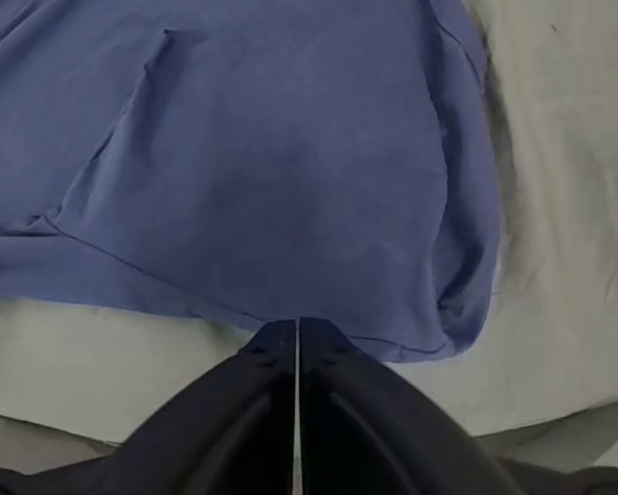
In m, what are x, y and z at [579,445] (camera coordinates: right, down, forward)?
(0.112, 0.090, 0.156)

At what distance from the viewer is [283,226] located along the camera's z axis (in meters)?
0.21

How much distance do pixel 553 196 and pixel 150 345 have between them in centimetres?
20.7

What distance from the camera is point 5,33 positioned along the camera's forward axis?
13.72 inches

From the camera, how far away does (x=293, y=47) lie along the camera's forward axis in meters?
0.24

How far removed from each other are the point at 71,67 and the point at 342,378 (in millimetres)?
333

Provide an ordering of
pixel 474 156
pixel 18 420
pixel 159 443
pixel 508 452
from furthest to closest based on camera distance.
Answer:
pixel 18 420, pixel 474 156, pixel 508 452, pixel 159 443

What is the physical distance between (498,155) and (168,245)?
169mm

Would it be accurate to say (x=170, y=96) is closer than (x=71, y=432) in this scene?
No

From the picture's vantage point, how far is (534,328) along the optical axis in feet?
0.56

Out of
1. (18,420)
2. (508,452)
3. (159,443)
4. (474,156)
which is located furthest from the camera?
(18,420)

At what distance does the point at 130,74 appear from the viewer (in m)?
0.27

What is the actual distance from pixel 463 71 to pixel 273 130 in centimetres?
10.4

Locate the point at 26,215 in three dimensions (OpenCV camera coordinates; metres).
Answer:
(-0.190, -0.013, 0.258)

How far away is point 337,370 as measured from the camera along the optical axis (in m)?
0.09

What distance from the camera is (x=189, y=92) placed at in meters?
0.25

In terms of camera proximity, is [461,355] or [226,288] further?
[226,288]

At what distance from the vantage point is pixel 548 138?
0.617 ft

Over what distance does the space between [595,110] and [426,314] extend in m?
0.13

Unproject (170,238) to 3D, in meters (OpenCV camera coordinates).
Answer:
(-0.071, -0.003, 0.222)

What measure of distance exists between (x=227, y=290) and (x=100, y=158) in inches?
4.88

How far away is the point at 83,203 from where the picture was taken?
9.62 inches

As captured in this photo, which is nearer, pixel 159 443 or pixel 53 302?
pixel 159 443
